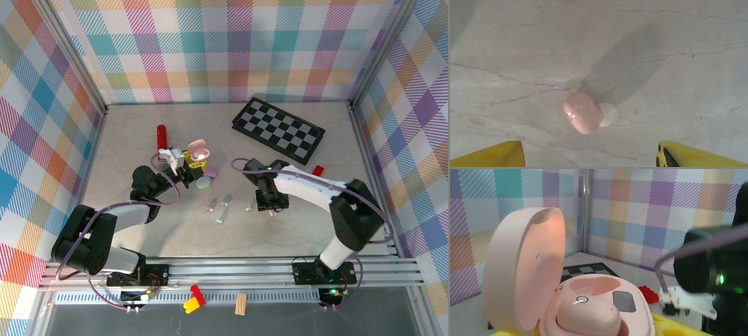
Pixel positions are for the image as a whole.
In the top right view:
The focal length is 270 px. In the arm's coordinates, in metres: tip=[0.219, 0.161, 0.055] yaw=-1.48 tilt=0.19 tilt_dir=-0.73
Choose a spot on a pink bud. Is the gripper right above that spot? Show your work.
Pink bud: at (587, 113)
Spot straight below the gripper: (578, 97)
Gap right in the image ≈ 0.004 m
Gap up in the image ≈ -0.007 m
Image right, in the arm's axes = (cos(yaw), sin(yaw)) = (cos(-1.48), sin(-1.48)) = (0.091, -0.996)
Image up, in the arm's axes = (-sin(yaw), cos(yaw)) = (0.996, 0.091)
Move = gap right · image right + gap up · image up = 0.004 · (0.091, -0.996) + (-0.007) · (0.996, 0.091) = (-0.007, -0.005) m
Goal = tip + move = (0.219, 0.161) + (-0.007, -0.005) = (0.212, 0.156) m
Distance to move = √((-0.007)² + (-0.005)²) = 0.009 m
Lined up (within 0.02 m)? 0.009 < 0.02, so yes
